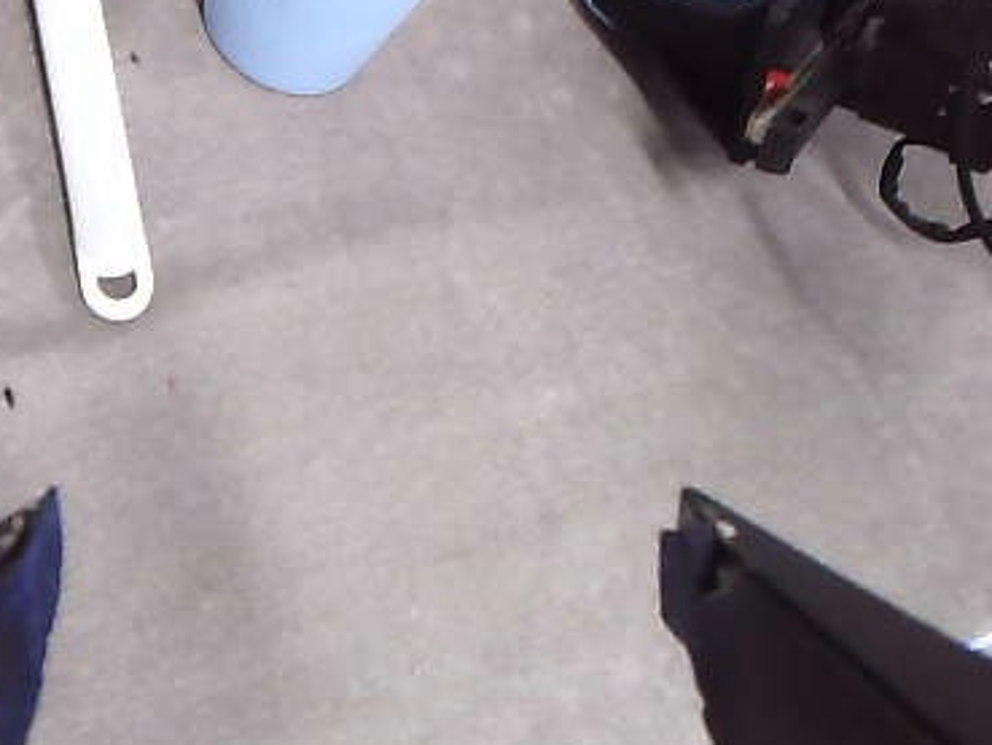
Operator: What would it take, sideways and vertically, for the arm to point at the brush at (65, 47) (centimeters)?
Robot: To line the gripper up with the brush at (65, 47), it should move 8.6 centimetres left and 1.5 centimetres up.
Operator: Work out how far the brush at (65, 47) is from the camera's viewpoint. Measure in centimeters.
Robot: The distance between the lens and the brush at (65, 47) is 34.9 centimetres.
